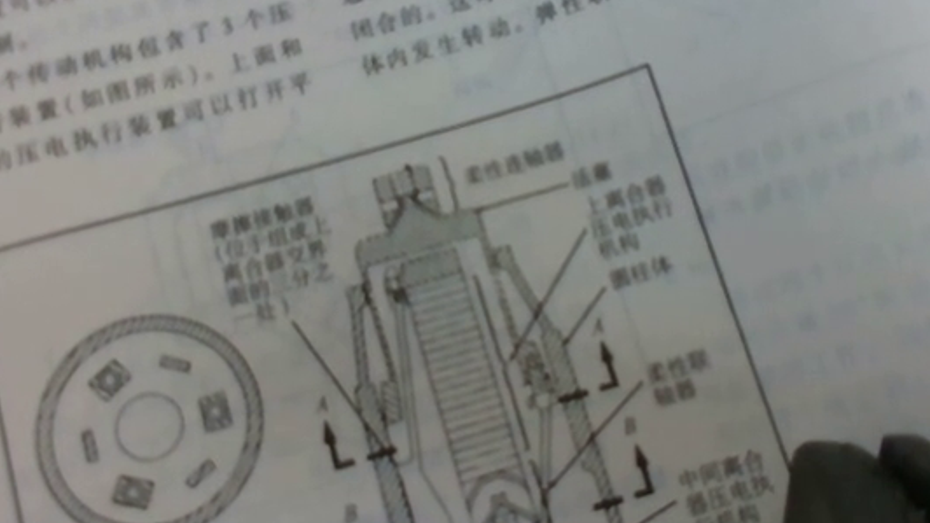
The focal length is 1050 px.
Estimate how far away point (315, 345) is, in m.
0.13
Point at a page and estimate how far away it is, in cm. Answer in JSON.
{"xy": [420, 209], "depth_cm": 13.4}
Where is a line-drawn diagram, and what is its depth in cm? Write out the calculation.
Pixel: (152, 406)
Edges: (37, 428), (261, 428)
Size in pixels = 261 - 37 = 224 px
Real size ≈ 2.7 cm
Distance from the camera = focal length · real size / size in pixels = 1050 · 2.7 / 224 = 12.7 cm
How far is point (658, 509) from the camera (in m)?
0.13
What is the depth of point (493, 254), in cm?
13.3
